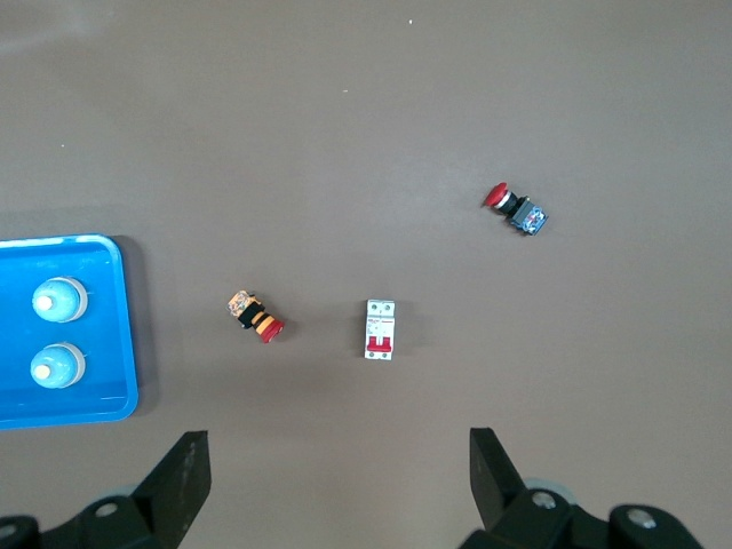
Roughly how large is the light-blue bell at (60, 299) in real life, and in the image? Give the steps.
True size: about 6.1 cm
Opposite edges: (60, 277), (60, 321)
Apparent size = 321 - 277 = 44 px
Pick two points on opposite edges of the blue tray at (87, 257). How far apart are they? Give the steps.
True size: about 26.2 cm
Opposite edges: (56, 236), (70, 423)
Apparent size = sqrt((70 - 56)^2 + (423 - 236)^2) = 188 px
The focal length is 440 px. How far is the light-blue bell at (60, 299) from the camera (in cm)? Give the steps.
Depth = focal length * true size / apparent size = 440 * 6.1 / 44 = 61.0 cm
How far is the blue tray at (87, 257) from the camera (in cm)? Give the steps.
Depth = focal length * true size / apparent size = 440 * 26.2 / 188 = 61.3 cm
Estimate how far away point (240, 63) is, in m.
0.60
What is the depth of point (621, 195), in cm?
61.1
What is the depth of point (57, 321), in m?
0.61
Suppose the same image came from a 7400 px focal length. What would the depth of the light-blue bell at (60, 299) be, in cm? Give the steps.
Depth = focal length * true size / apparent size = 7400 * 6.1 / 44 = 1025.9 cm
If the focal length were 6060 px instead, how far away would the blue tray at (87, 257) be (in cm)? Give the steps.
Depth = focal length * true size / apparent size = 6060 * 26.2 / 188 = 844.5 cm
